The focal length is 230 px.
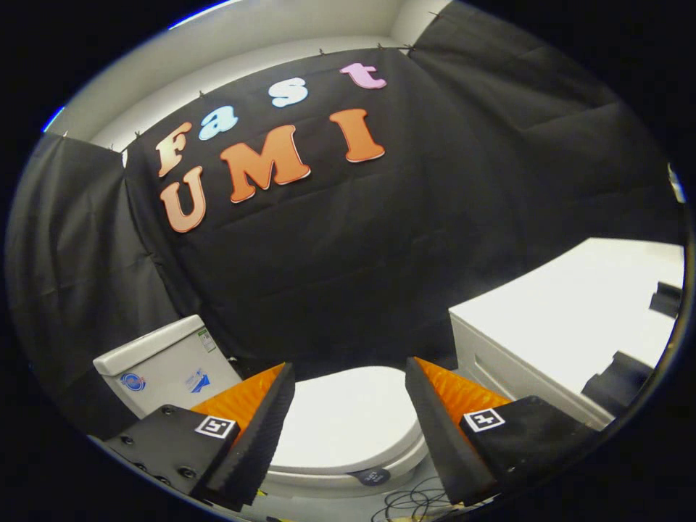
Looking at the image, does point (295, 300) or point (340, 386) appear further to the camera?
point (295, 300)

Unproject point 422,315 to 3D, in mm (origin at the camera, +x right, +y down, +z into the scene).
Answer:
(387, 325, 1144)

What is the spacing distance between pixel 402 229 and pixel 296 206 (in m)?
0.513

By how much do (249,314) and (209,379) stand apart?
0.719 meters

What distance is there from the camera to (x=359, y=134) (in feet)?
3.173

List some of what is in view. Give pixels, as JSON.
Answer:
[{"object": "white cabinet", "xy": [573, 319]}]

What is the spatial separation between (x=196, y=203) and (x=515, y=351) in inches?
58.03

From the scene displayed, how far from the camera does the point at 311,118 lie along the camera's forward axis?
956 millimetres

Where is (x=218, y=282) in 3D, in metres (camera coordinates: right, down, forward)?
(-0.741, 0.138, 1.188)

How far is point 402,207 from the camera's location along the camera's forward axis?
3.395ft

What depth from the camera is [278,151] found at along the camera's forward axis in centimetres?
100.2

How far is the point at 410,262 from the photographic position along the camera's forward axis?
108.6 centimetres

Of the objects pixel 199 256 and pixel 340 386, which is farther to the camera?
pixel 199 256

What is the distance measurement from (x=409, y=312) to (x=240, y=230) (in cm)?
99.4

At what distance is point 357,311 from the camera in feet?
3.794

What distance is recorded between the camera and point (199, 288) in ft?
3.955

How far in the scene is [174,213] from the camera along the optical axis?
1.100m

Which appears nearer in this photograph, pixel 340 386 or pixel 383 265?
pixel 340 386
